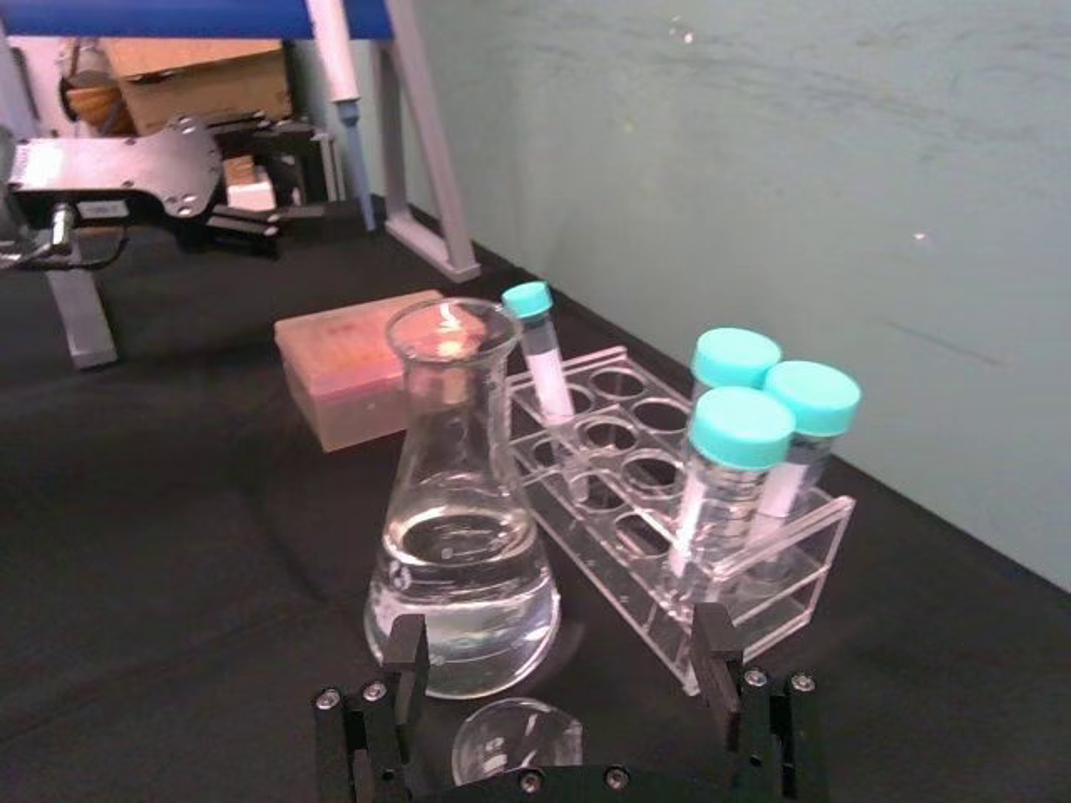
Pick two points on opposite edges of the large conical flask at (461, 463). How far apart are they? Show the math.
Physical size ≈ 15.7 cm
Edges: (461, 298), (461, 696)
Apparent size = 696 − 298 = 398 px
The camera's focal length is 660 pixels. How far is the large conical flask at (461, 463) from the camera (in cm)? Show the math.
Depth = focal length × physical size ÷ apparent size = 660 × 15.7 ÷ 398 = 26.0 cm
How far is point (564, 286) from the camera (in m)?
1.08
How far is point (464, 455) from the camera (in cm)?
23.2
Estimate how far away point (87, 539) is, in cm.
33.6
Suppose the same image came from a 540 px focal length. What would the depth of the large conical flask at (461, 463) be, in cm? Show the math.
Depth = focal length × physical size ÷ apparent size = 540 × 15.7 ÷ 398 = 21.3 cm
